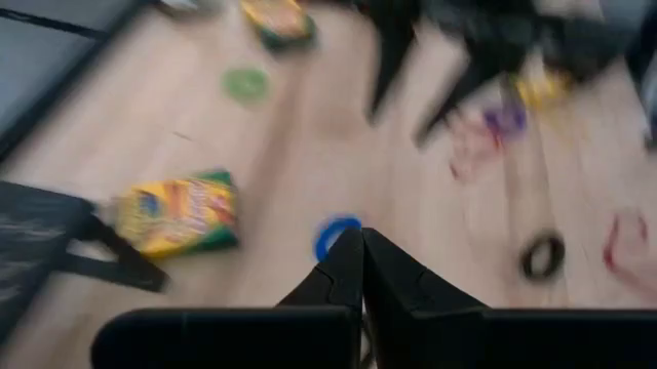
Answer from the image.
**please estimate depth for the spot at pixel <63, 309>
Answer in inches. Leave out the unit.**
10.8

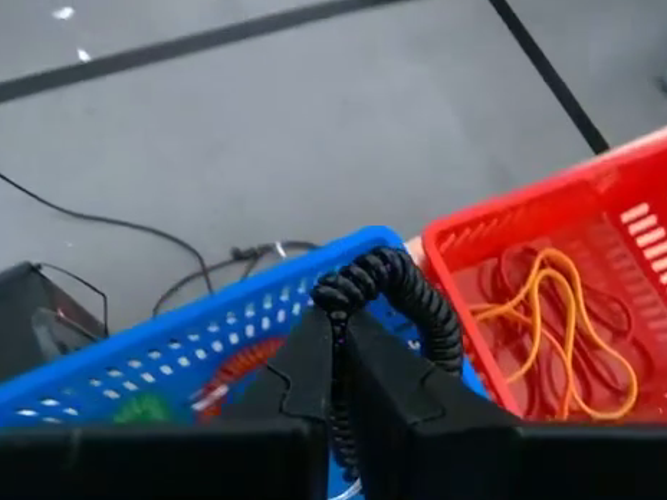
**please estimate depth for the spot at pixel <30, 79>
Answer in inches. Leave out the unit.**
50.2

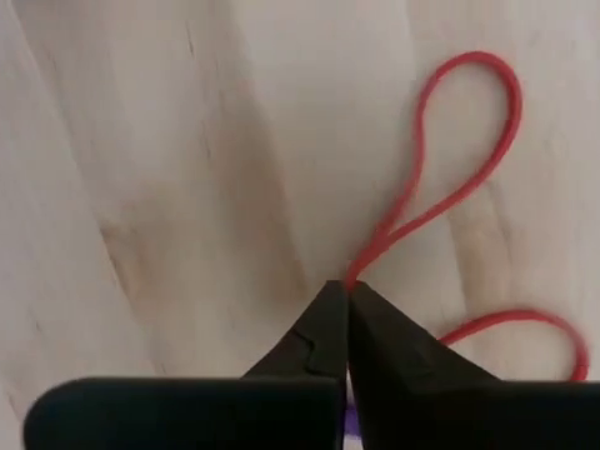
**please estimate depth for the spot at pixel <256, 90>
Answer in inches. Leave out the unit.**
4.0

